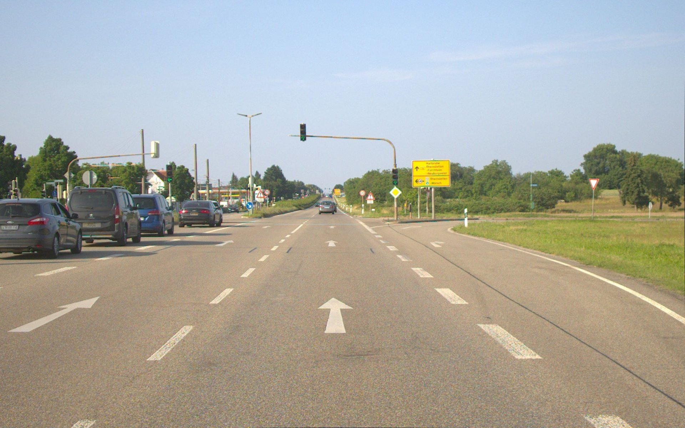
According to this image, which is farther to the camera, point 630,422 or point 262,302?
point 262,302

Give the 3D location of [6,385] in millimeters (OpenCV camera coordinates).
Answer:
(-2637, 1379, 9659)

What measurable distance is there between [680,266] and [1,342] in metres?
15.5

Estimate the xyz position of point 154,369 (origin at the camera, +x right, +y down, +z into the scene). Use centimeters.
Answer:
(-161, 138, 1059)

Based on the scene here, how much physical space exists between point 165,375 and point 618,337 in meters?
5.28

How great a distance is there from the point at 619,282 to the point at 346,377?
40.7ft

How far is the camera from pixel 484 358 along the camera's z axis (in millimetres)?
11349

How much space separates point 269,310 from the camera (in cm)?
1612

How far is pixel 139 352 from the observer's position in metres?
11.8

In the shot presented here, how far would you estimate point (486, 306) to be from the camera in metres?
16.9

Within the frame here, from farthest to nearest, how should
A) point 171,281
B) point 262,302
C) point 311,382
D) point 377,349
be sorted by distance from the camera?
1. point 171,281
2. point 262,302
3. point 377,349
4. point 311,382

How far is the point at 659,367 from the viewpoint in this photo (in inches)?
426

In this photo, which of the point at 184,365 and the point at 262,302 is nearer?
the point at 184,365

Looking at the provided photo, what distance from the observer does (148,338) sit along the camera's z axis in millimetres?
12893

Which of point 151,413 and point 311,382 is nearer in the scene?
point 151,413

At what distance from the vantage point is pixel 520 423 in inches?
322

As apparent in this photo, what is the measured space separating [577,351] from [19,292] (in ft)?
32.3

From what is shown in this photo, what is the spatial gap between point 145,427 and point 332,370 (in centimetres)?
281

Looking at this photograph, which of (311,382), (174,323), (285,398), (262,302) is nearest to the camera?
(285,398)

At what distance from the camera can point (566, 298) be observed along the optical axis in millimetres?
18249

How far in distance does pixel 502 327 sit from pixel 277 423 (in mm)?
6349

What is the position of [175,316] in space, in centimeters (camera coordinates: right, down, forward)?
(-206, 132, 1530)

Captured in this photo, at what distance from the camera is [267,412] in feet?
28.1
